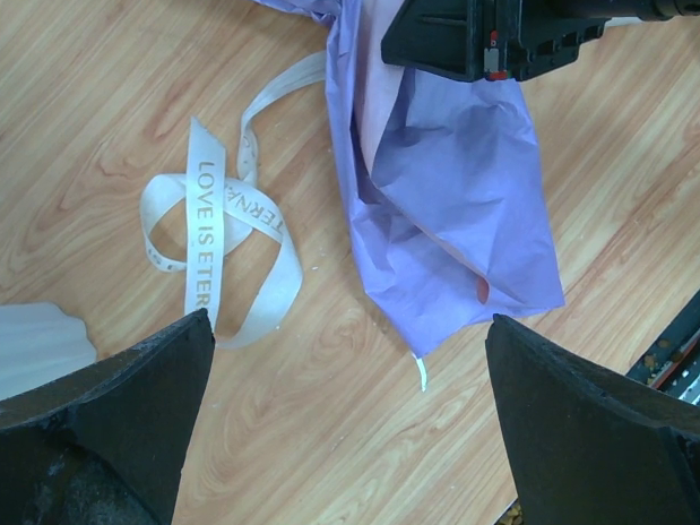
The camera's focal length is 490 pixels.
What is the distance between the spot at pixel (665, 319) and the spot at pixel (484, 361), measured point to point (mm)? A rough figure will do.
129 millimetres
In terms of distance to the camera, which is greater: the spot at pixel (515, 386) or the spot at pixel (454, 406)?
The spot at pixel (454, 406)
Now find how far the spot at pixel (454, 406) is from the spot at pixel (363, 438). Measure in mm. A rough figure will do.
66 millimetres
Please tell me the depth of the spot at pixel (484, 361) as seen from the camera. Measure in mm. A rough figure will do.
337 millimetres
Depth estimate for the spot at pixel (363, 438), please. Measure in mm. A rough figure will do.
337 millimetres
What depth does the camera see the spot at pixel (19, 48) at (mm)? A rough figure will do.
351 millimetres
